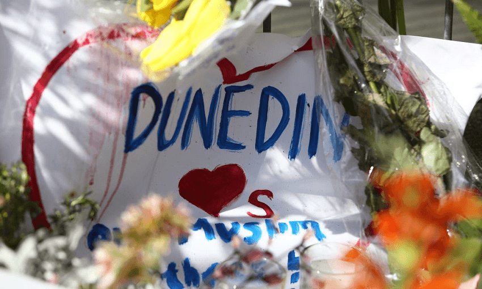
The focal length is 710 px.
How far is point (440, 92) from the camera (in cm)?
86.4
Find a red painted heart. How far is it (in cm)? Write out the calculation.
Location: (213, 187)
Endpoints: (180, 194), (245, 180)
Size in pixels = sqrt((245 - 180)^2 + (194 - 180)^2) = 66 px
Real size ≈ 8.0 cm
Depth = focal length * real size / size in pixels = 710 * 8.0 / 66 = 86.1 cm
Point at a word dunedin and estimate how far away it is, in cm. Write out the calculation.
Location: (226, 117)
Endpoints: (129, 115), (345, 126)
Size in pixels = sqrt((345 - 129)^2 + (126 - 115)^2) = 216 px
Real size ≈ 26.1 cm
Depth = focal length * real size / size in pixels = 710 * 26.1 / 216 = 85.8 cm
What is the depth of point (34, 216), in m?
0.735
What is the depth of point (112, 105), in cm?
75.4
